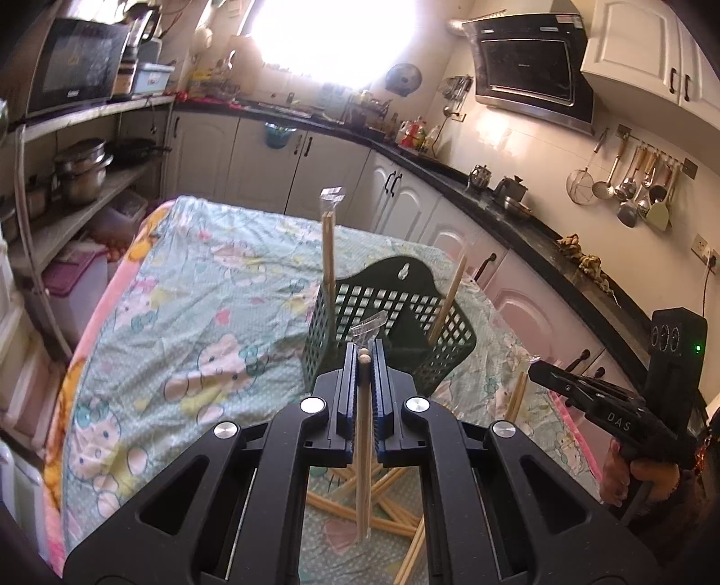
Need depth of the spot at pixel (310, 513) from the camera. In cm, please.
18.6 centimetres.

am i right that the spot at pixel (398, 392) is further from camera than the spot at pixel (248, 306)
No.

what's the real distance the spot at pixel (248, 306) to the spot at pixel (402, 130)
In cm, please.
192.6 centimetres.

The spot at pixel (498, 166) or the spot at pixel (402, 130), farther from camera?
The spot at pixel (402, 130).

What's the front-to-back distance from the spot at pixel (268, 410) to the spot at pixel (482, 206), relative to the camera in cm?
54.6 centimetres.

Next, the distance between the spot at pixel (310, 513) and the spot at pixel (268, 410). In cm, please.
11.8 centimetres.

